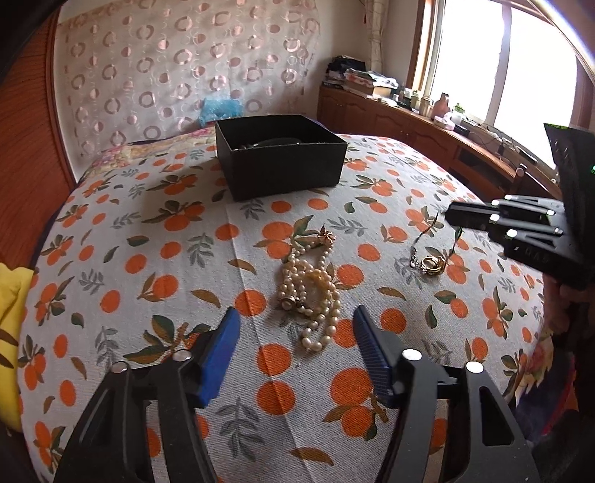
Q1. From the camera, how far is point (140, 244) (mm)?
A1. Looks like 175 mm.

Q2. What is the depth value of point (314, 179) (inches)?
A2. Maybe 9.7 in.

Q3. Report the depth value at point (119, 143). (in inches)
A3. Roughly 53.7 in.

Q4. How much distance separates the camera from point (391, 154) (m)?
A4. Close to 0.384 m.

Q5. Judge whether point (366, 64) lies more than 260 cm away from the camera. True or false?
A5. false

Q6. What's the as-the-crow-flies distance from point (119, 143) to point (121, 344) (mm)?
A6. It's about 2148 mm.

